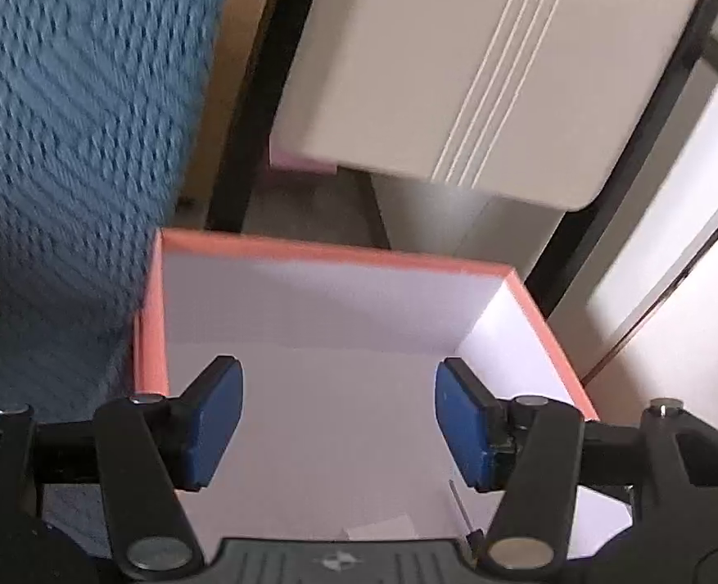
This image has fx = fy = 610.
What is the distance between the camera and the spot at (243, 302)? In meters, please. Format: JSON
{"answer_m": 0.466}
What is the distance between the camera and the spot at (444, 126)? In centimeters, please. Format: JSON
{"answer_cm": 42.9}
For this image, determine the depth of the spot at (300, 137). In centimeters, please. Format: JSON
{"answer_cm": 40.8}
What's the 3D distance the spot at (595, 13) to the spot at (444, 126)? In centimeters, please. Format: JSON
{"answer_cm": 14.3}
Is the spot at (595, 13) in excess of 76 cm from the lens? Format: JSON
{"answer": false}
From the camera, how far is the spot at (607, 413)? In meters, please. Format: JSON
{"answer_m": 0.598}
